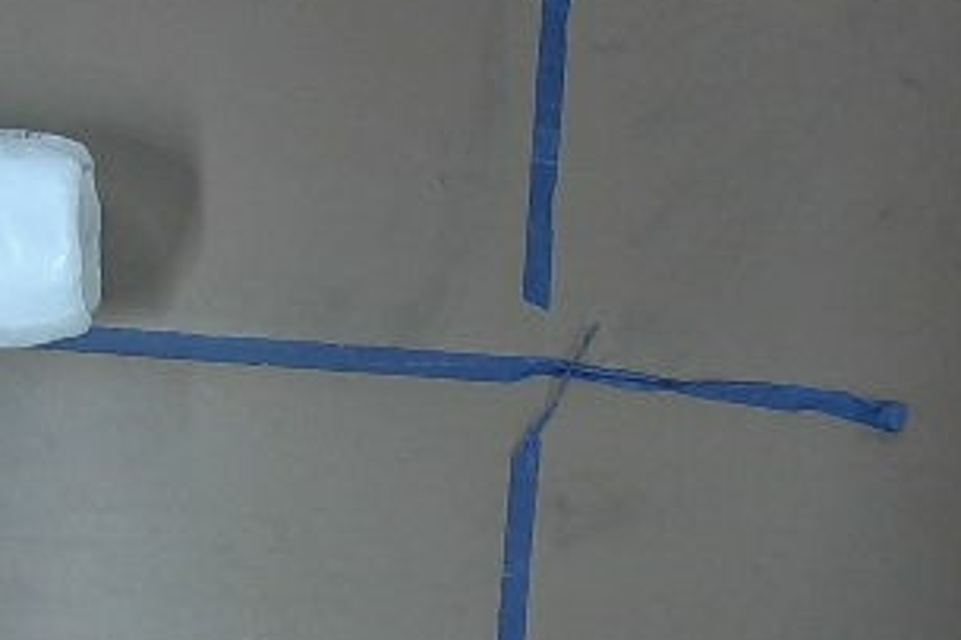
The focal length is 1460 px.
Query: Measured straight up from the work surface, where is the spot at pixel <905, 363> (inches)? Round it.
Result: About 0 inches.
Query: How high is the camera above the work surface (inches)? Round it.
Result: About 21 inches.
